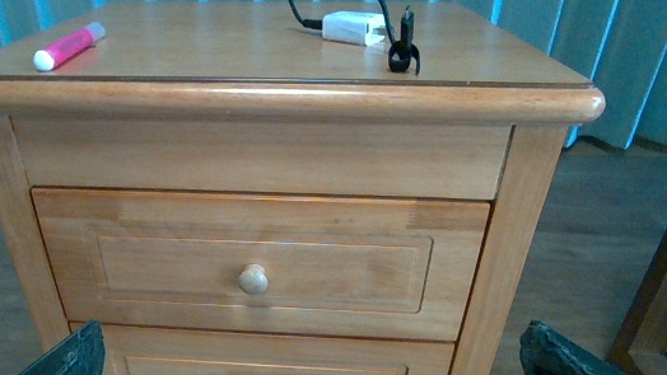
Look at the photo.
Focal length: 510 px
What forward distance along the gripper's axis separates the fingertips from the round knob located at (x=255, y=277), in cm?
26.5 centimetres
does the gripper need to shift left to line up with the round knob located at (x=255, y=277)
yes
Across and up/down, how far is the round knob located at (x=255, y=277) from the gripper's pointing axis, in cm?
left by 1.4 centimetres, then down by 18.3 centimetres
